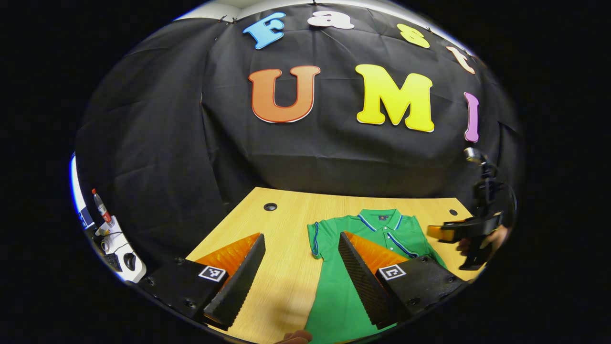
Could you estimate how far pixel (196, 169) is from the camera, in centimeters? Leave out the unit. -> 57.0
Along the viewing direction, how far away is pixel (188, 209), in centimeters? Leave out the unit. -> 55.1
is pixel (343, 140) further away than 80 centimetres from cam
Answer yes or no. -> No
Need to know the nearer one: pixel (224, 165) or pixel (386, 124). -> pixel (386, 124)
Check: pixel (378, 98) nearer than 30 centimetres to camera? Answer yes or no. -> No
Work out how far pixel (358, 162) is from the camera's viewpoint. Give it in centimeters. Leave out the unit. -> 57.5
how far away is pixel (196, 169) from pixel (224, 165)
Give it in centimeters. Leave out the unit. -> 14.5
